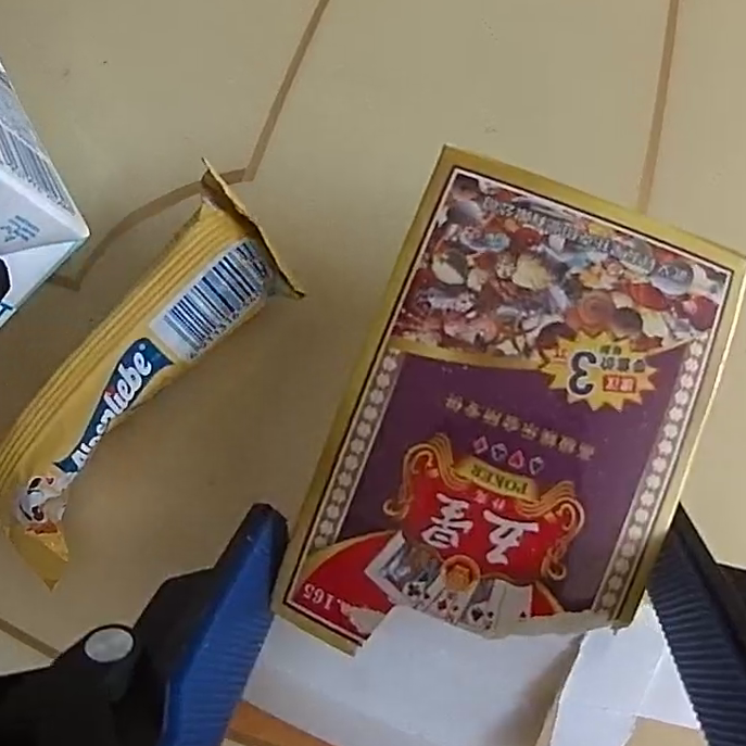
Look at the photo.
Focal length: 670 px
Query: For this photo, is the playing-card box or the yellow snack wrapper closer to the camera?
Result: playing-card box
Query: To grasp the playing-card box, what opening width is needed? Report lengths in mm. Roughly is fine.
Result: 54
